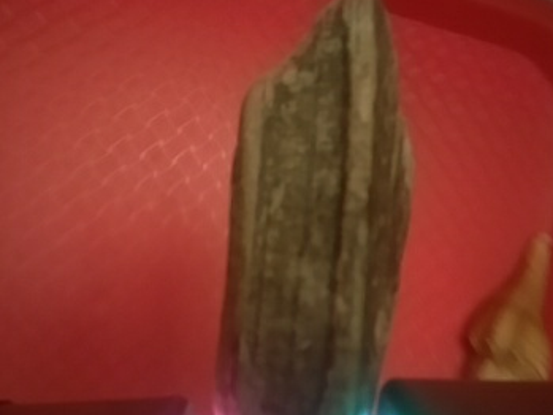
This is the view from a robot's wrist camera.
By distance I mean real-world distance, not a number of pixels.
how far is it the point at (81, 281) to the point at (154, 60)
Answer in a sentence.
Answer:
The vector from the point at (81, 281) to the point at (154, 60) has a length of 0.086 m.
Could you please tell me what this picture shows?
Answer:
It shows a rough, greyish-brown piece that looks like wood on a red textured surface, with a tan object partly visible at the right.
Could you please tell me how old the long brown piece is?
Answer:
Sorry, the photo can't show its age.
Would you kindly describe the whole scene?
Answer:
A long, ridged, greyish-brown piece resembling weathered wood lies on a red surface with a woven-looking texture. A blurry yellowish-tan object is partly visible at the right edge. The dark tips of what appears to be the gripper show along the bottom, and the image is dim and slightly blurred.
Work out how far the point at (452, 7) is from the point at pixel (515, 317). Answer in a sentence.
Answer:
The distance separating the point at (452, 7) and the point at pixel (515, 317) is roughly 0.130 m.
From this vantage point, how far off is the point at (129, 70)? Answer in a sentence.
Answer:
In this image, the depth of the point at (129, 70) is roughly 0.195 m.
